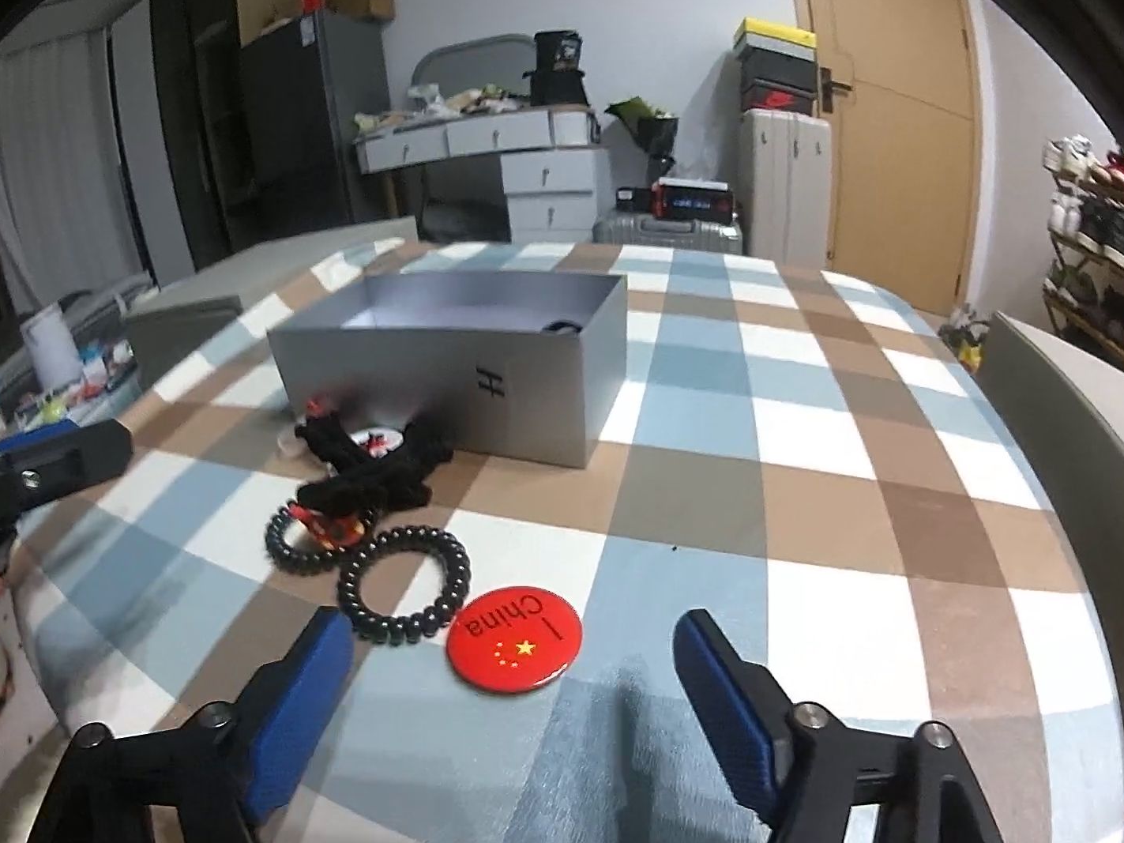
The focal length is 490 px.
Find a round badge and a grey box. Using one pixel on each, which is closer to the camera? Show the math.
Round badge: pixel (509, 641), depth ≈ 14.6 cm
Grey box: pixel (456, 348), depth ≈ 20.4 cm
Comparison: 14.6 < 20.4
Answer: round badge
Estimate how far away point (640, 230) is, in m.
1.312
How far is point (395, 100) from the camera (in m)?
1.774
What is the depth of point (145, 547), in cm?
20.4
